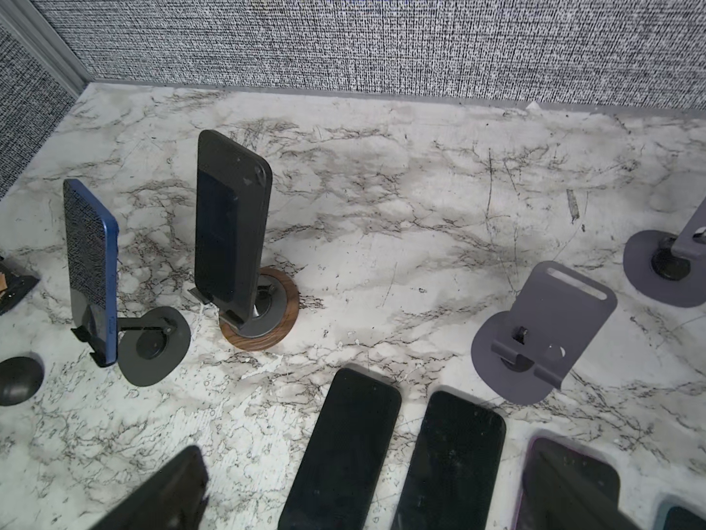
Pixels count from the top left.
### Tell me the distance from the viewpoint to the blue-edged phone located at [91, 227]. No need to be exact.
10 in.

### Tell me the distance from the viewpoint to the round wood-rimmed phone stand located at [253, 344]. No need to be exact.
14 in.

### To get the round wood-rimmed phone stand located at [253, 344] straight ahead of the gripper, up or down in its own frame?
In the gripper's own frame, the vertical direction toward the round wood-rimmed phone stand located at [253, 344] is down.

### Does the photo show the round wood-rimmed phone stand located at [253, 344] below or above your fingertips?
In the photo, the round wood-rimmed phone stand located at [253, 344] is above the fingertips.

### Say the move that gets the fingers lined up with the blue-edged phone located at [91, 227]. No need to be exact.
I'd say 8 in to the left and 0 in up.

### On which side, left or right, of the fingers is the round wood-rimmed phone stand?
Left.

